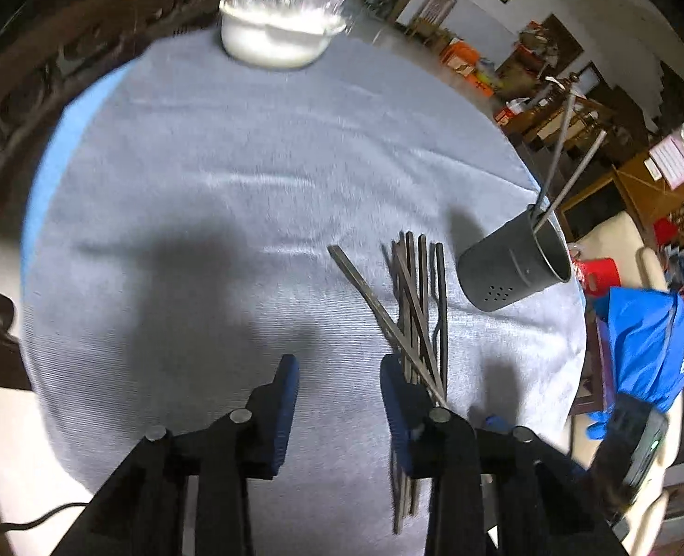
The grey-blue tablecloth at <222, 203> — depth, in inches?
7.7

closest to cam between the surface at <243, 88> and the dark grey utensil cup at <516, 268>?
dark grey utensil cup at <516, 268>

Which object has the greater depth, the surface at <546, 432> or the surface at <163, 332>?
surface at <546, 432>

The surface at <123, 376> — depth, in inches?
4.9

How far is the surface at <526, 86> from where the picture was taken, in inches?
111.9

